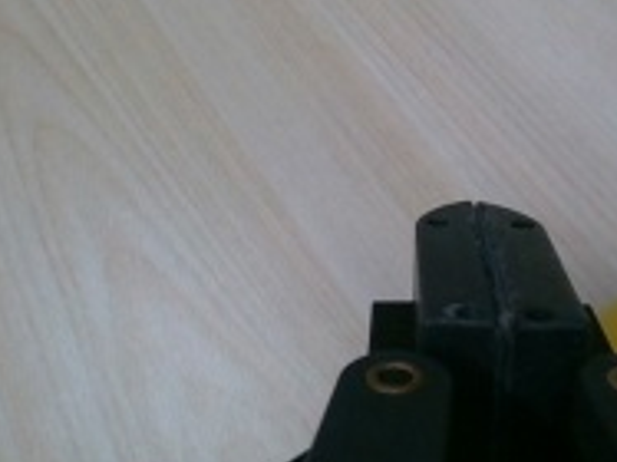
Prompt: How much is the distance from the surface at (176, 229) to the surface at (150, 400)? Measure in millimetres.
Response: 37

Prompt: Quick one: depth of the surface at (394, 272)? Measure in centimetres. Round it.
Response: 15

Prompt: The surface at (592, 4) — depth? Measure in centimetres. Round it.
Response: 15

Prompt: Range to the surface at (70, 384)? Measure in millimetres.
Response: 161

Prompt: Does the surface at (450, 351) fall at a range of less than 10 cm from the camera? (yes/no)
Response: Yes

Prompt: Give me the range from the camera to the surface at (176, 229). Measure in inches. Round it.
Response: 7

